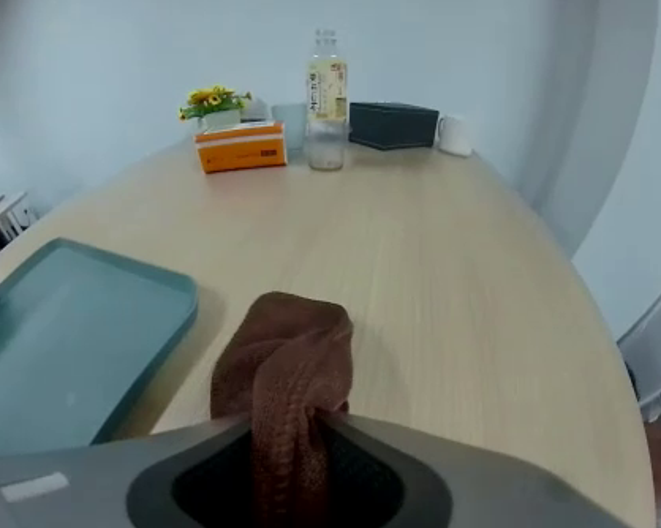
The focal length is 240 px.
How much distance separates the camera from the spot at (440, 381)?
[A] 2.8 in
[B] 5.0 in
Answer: [B] 5.0 in
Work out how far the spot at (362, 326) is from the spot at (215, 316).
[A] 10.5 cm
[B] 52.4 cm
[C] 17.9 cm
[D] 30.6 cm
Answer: [A] 10.5 cm
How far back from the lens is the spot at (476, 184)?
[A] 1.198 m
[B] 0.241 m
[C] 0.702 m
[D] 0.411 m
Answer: [D] 0.411 m
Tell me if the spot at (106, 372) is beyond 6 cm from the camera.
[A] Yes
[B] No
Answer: [A] Yes
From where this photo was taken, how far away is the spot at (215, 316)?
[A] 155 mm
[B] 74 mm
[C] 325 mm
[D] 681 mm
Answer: [A] 155 mm
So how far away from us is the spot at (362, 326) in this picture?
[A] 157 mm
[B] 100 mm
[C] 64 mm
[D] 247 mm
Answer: [A] 157 mm
